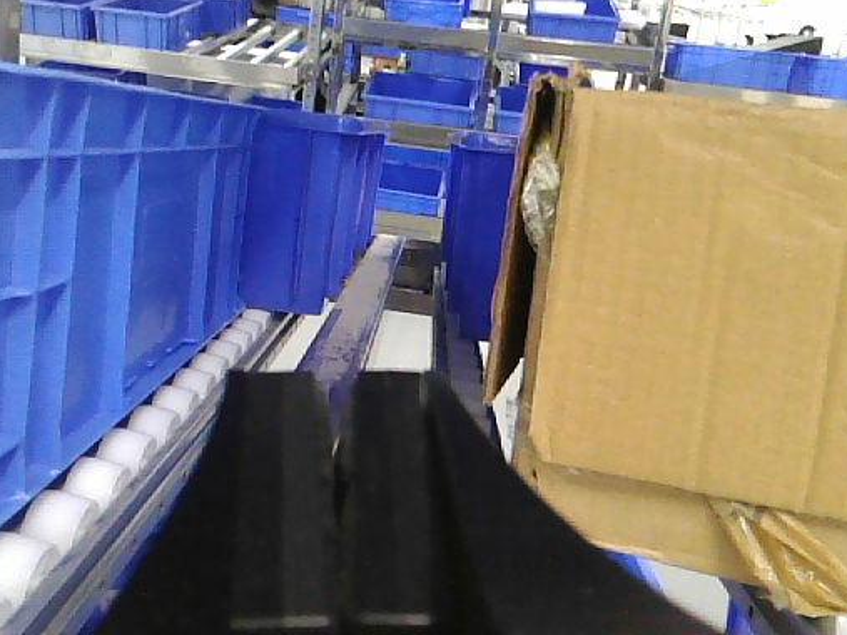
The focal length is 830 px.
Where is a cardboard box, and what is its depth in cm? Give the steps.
Location: (702, 318)
Endpoints: (668, 562), (720, 100)
Size in pixels = √((720 − 668)² + (562 − 100)²) = 465 px
Real size ≈ 19.3 cm
Depth = focal length × real size / size in pixels = 830 × 19.3 / 465 = 34.4 cm
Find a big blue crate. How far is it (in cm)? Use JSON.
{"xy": [0, 318], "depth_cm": 29.9}
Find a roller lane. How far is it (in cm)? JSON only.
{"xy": [116, 475], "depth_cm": 38.0}
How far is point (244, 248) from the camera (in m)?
0.69
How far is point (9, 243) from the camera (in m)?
0.30
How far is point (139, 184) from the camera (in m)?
0.41
